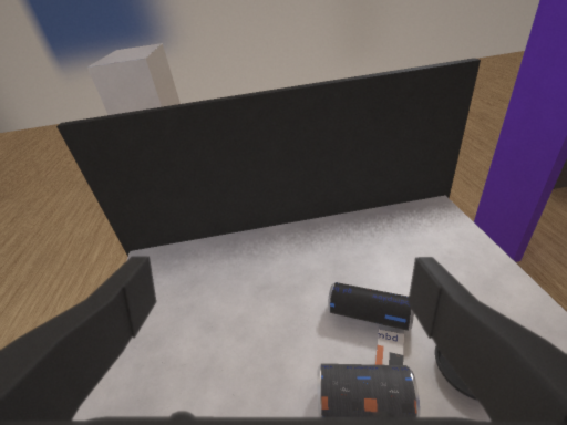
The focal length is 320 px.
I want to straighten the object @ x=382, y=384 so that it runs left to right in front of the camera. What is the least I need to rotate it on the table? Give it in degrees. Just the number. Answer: 5
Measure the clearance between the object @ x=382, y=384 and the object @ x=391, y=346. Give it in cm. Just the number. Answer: 1.1
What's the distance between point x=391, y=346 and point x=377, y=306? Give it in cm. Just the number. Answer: 6.2
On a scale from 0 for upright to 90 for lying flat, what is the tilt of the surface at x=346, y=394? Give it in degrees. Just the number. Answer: 60
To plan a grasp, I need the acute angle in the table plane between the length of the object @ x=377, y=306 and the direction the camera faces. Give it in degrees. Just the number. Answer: 65
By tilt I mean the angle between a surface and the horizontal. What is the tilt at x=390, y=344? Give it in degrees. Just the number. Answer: 0
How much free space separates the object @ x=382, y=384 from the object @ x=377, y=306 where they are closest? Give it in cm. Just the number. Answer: 7.2
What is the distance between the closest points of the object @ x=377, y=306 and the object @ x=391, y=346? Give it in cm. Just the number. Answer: 0.7
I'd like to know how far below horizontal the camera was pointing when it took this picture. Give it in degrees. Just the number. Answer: 36
